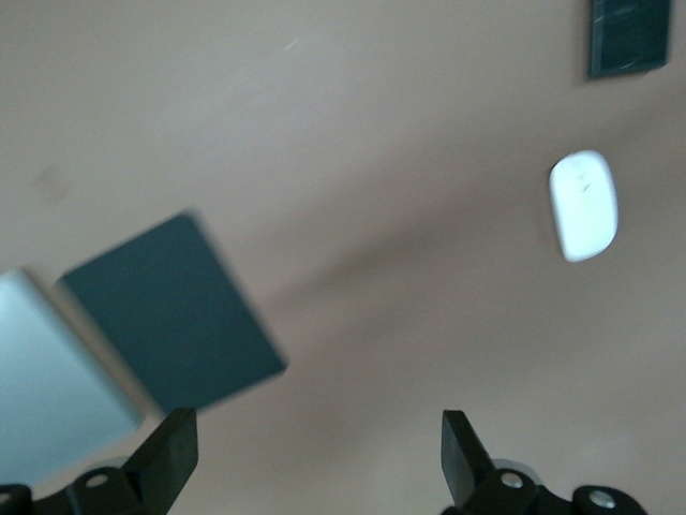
> The spot at [120, 340] is it farther from camera than the spot at [455, 417]? Return a boolean.
true
> The phone at [630, 38] is it farther from camera than the spot at [657, 240]? Return a boolean.
false
> Estimate the distance between the camera and the mouse at [584, 204]. Use a full sentence.
The distance from the camera to the mouse at [584, 204] comes out to 43.1 centimeters.
> How far back from the lens is the spot at [382, 18]? Use a full sentence.
The distance from the camera to the spot at [382, 18] comes out to 38.1 centimeters.
